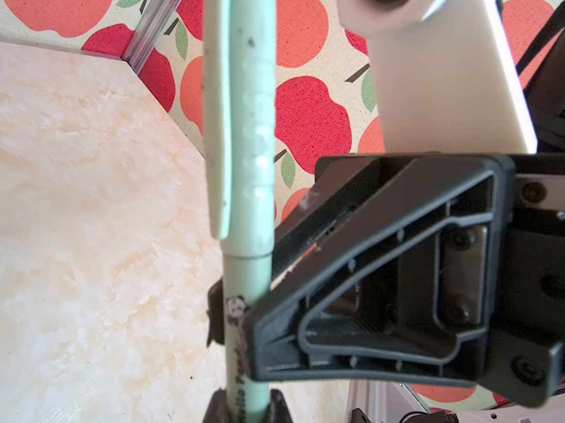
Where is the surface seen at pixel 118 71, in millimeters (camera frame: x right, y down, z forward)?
(-318, -253, 598)

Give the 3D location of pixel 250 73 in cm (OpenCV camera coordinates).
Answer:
(-0.7, -2.6, 6.5)

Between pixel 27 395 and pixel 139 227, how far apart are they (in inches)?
8.46

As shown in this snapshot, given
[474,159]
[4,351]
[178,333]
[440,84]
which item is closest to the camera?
[474,159]

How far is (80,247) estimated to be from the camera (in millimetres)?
328

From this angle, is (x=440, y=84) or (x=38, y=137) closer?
(x=440, y=84)

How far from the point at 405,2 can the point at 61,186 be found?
388 millimetres

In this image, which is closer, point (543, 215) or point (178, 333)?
point (543, 215)

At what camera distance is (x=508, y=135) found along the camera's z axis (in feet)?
0.381

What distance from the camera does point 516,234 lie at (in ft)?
0.351

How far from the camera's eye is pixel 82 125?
1.437 ft

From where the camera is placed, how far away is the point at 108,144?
0.456m

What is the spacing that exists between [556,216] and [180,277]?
1.259 feet

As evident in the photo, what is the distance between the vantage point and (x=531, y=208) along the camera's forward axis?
0.346 ft

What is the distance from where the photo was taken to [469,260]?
100 mm

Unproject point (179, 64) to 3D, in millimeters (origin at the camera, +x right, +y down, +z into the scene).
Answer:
(-226, -295, 685)

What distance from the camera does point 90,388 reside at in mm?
259

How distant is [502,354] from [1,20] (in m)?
0.651

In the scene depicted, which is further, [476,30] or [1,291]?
[1,291]

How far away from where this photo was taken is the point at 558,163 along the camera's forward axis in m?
0.102

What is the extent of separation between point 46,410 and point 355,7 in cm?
31.3

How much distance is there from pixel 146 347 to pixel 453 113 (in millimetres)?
325

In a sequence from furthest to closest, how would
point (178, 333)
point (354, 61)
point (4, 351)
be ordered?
point (354, 61) > point (178, 333) > point (4, 351)
